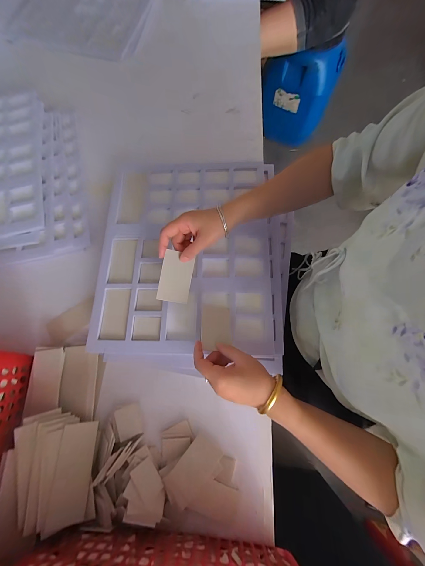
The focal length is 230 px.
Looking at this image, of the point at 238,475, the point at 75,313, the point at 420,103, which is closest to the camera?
the point at 420,103

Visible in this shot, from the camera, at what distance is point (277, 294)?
45.4 centimetres

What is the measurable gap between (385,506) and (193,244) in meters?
0.420

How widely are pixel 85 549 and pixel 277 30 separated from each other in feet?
4.917

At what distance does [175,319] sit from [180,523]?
343 millimetres

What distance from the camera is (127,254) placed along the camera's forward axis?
0.478 meters

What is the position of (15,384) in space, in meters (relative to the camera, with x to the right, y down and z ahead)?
(-0.353, 0.181, 0.405)

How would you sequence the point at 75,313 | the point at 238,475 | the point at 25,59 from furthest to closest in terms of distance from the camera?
the point at 25,59 → the point at 75,313 → the point at 238,475

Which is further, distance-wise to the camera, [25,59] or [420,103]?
[25,59]

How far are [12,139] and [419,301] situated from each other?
0.842 metres

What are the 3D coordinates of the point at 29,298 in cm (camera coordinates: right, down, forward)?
(-41.0, 3.4, 50.8)

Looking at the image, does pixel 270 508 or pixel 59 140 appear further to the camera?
pixel 59 140

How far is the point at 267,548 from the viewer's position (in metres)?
0.363

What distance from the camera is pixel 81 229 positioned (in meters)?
0.552

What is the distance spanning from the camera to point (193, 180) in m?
0.525

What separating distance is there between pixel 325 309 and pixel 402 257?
0.535 ft

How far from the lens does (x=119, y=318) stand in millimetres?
444

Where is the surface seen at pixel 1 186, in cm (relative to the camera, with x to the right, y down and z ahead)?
(-49.3, -22.5, 52.9)

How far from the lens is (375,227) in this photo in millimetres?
256

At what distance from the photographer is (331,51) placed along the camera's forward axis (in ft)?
3.480

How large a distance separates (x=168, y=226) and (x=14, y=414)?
16.75 inches

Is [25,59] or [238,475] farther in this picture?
[25,59]

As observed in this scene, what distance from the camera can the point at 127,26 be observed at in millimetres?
758
